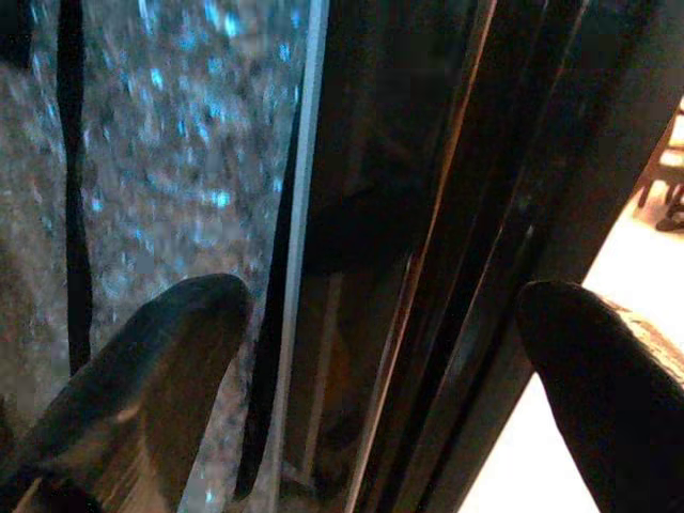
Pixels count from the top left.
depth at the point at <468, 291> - 112 mm.
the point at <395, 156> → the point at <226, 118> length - 40 mm.
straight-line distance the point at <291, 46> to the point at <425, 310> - 72 mm.
